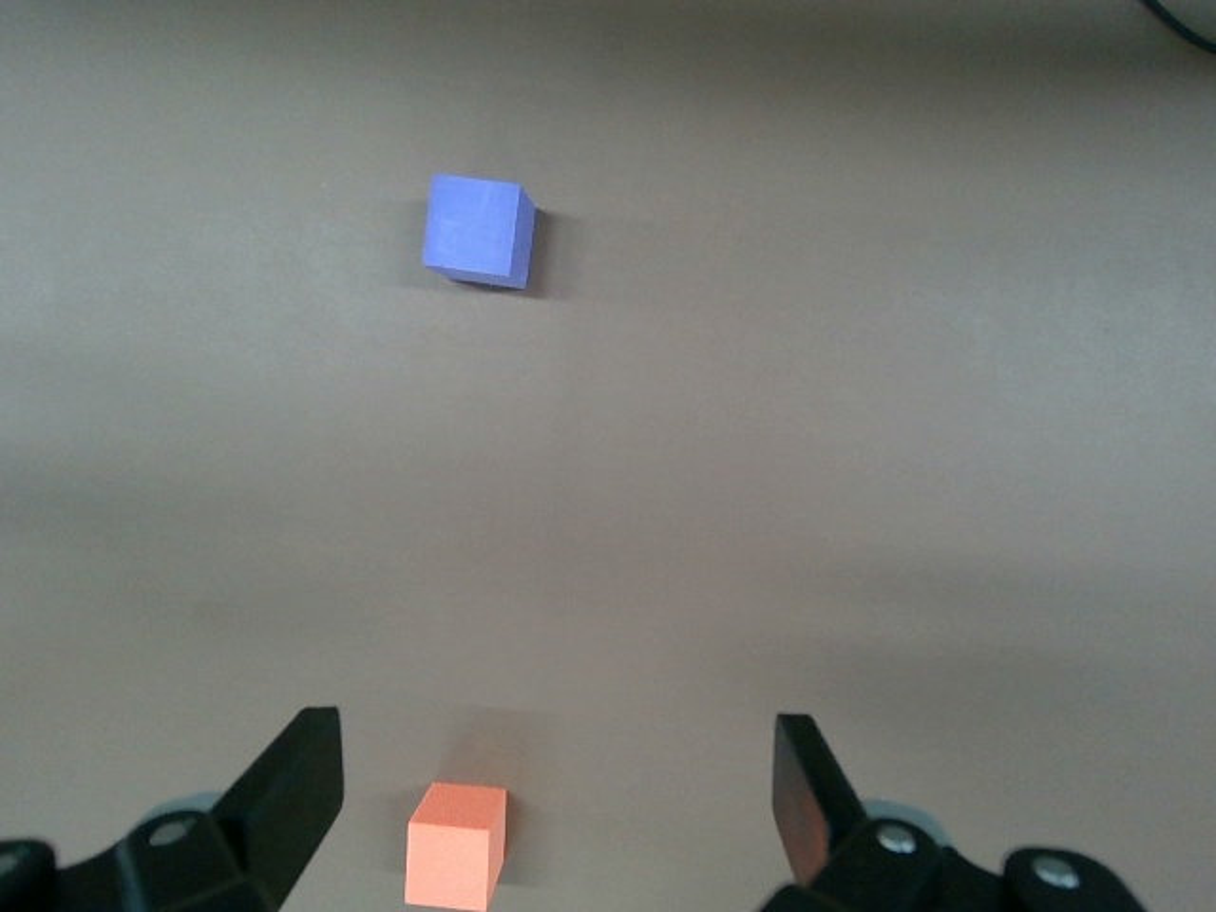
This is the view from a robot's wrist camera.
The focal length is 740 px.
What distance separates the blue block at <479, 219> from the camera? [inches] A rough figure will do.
19 in
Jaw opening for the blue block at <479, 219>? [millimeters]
71 mm
